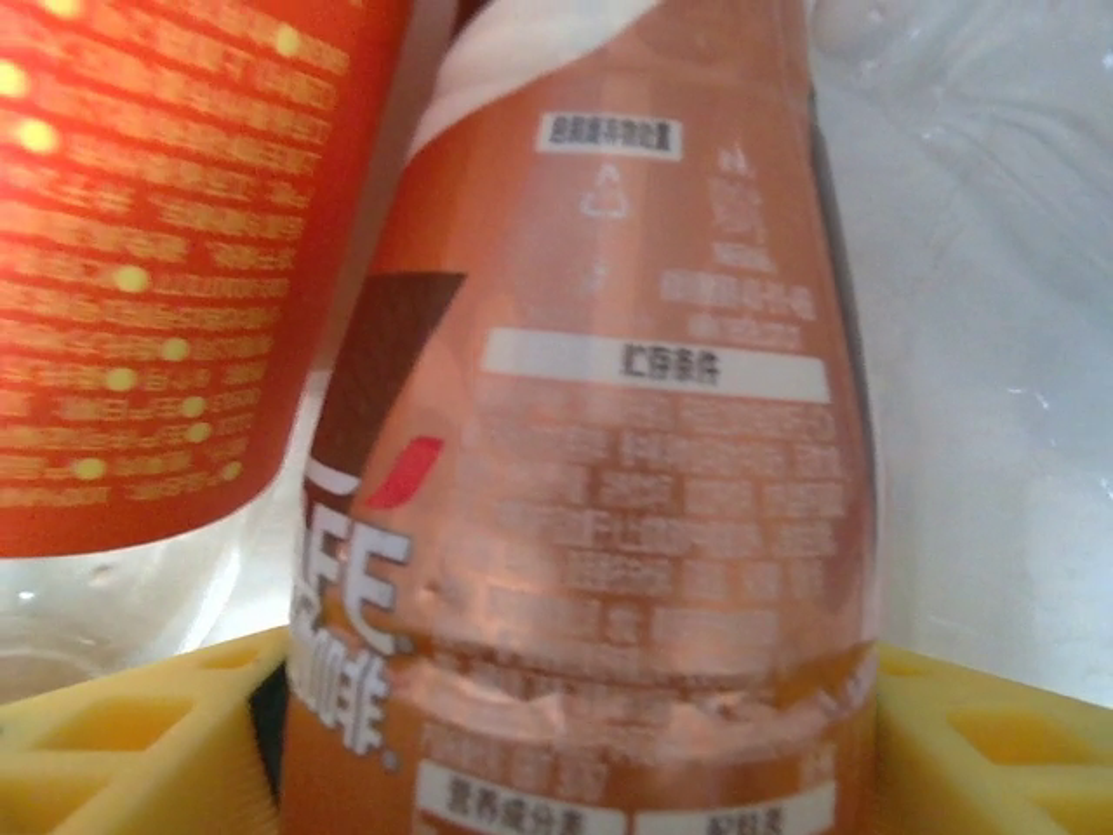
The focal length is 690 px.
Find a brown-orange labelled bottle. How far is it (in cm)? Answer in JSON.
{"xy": [644, 522], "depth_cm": 5.1}
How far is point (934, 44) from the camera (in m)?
0.09
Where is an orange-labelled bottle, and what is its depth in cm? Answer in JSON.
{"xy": [157, 261], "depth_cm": 5.6}
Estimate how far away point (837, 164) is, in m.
0.09
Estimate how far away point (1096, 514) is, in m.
0.09
